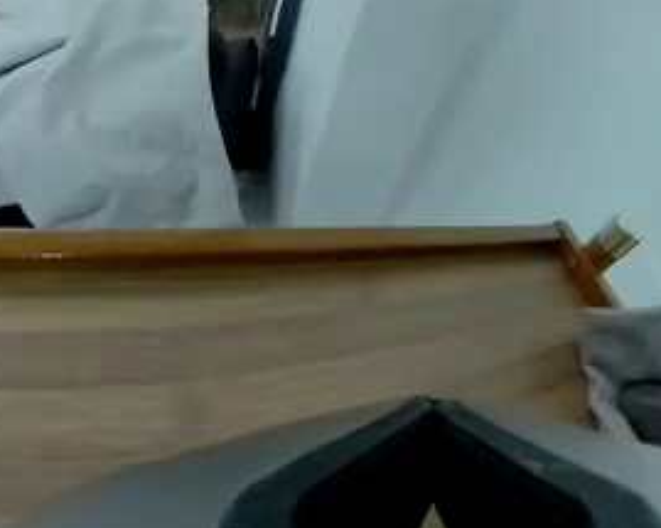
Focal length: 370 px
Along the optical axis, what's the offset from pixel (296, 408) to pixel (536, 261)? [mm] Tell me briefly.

72 millimeters more distance.

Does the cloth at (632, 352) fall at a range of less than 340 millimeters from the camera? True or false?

true

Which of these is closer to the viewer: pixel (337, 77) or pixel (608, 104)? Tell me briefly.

Looks like pixel (608, 104).

